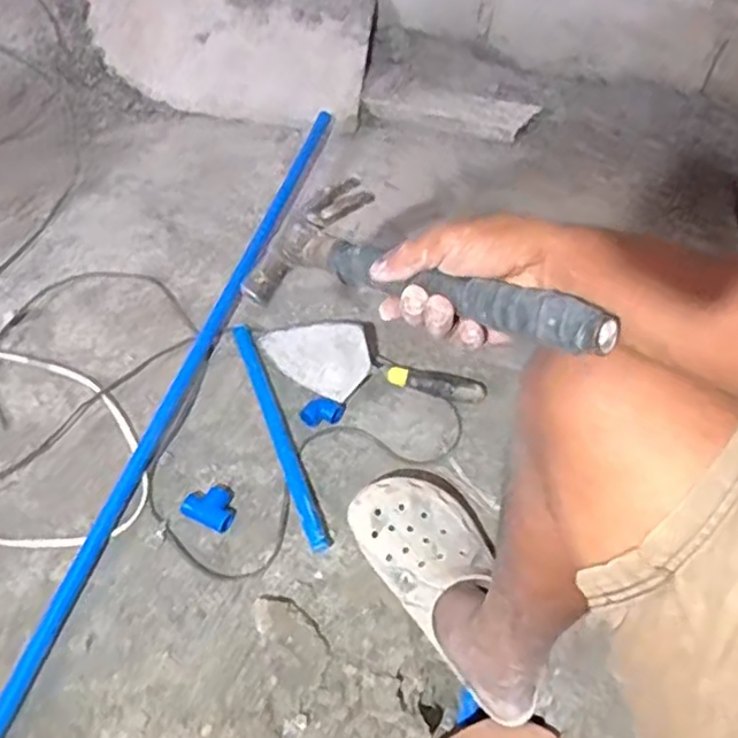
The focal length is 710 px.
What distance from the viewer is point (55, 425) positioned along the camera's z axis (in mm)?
888

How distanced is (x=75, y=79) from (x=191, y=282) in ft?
1.617

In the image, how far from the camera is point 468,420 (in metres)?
0.913

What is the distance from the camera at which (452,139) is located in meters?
1.270

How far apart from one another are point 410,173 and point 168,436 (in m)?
0.643

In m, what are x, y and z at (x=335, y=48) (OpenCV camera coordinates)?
(-0.060, -0.567, 1.257)

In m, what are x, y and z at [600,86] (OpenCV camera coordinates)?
(0.424, -0.517, 1.300)

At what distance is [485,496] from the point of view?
2.886 feet

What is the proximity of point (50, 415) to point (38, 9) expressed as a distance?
80.0 centimetres

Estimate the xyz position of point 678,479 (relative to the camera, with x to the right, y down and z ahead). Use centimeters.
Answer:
(17.4, 6.2, 39.9)

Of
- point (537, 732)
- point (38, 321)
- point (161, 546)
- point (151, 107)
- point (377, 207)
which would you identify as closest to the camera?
point (537, 732)

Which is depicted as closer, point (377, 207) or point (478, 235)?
point (478, 235)

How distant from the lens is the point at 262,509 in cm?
84.2

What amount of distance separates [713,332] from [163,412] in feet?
2.274

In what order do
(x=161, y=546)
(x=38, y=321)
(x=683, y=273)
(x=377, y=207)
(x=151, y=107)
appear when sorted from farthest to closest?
(x=151, y=107)
(x=377, y=207)
(x=38, y=321)
(x=161, y=546)
(x=683, y=273)

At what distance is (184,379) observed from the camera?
0.938 metres

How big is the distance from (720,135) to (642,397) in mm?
1110

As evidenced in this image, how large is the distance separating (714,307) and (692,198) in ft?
3.030

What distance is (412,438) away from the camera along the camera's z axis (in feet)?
2.973

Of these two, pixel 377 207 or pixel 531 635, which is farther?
pixel 377 207

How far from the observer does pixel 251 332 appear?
967mm

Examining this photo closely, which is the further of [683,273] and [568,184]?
[568,184]

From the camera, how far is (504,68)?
132.1 cm
